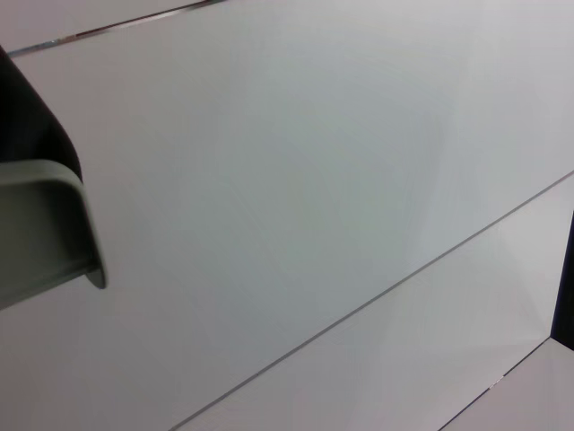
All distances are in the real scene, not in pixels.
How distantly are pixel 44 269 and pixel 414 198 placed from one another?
559 mm

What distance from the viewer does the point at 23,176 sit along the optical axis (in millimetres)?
151

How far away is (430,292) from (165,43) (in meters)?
0.496

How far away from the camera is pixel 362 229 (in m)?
0.642

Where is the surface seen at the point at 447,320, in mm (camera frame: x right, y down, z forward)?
(242, 148, 800)

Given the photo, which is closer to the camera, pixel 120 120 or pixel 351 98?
pixel 120 120

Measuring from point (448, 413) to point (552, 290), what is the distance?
284 mm

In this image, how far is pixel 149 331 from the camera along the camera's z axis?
1.700 ft

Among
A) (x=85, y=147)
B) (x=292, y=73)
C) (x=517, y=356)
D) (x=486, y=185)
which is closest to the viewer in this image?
(x=85, y=147)

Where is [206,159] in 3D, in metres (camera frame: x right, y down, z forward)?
(-0.067, -0.054, 0.497)

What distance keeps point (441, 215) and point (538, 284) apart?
32.0 centimetres

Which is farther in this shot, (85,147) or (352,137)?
(352,137)

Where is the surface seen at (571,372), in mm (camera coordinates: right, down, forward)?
(519, 275, 985)

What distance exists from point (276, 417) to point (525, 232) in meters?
0.477

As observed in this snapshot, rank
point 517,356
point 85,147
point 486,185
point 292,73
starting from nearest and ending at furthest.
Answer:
point 85,147
point 292,73
point 486,185
point 517,356

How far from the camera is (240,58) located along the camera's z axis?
1.596ft

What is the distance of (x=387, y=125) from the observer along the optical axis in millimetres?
613

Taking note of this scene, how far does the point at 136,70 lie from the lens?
0.439m

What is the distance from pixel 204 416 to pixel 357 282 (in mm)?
234

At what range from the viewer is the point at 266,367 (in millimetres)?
622

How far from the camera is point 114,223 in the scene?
0.465m

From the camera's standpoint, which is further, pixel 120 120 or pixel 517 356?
pixel 517 356

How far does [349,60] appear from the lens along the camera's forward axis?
1.818 ft
